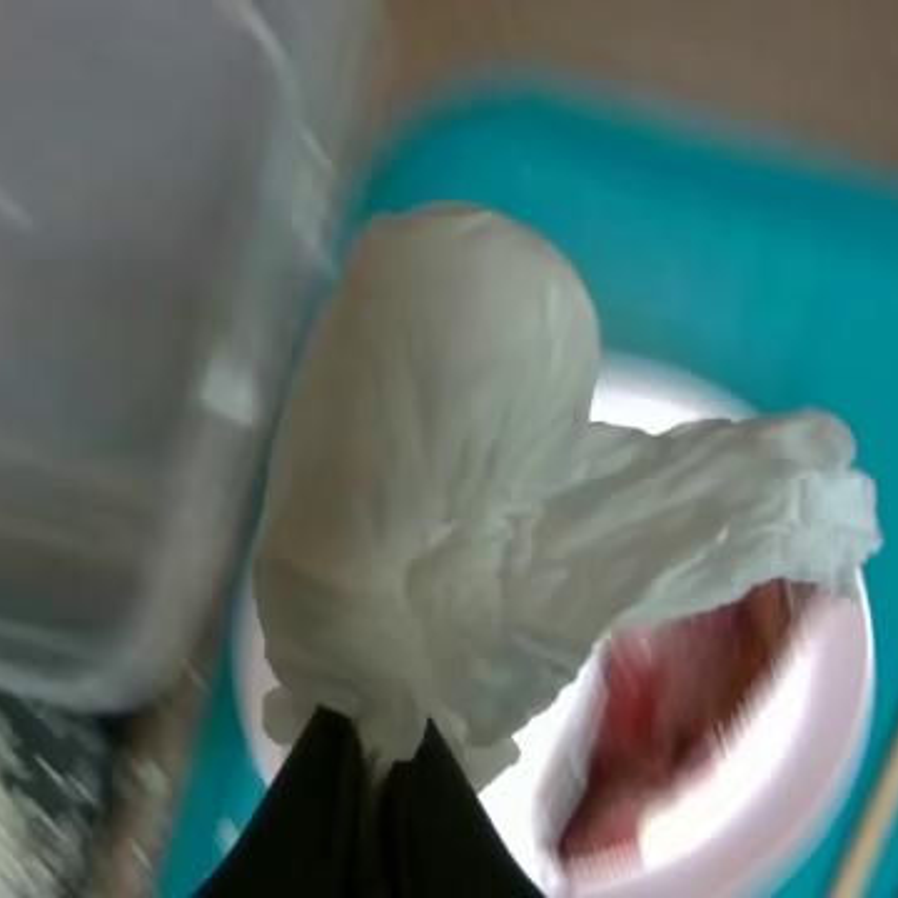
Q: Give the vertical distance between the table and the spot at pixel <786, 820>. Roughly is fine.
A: 16 millimetres
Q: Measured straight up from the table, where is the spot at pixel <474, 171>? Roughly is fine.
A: 0 millimetres
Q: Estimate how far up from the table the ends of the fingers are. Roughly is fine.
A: 162 millimetres
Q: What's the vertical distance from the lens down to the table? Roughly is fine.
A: 251 millimetres
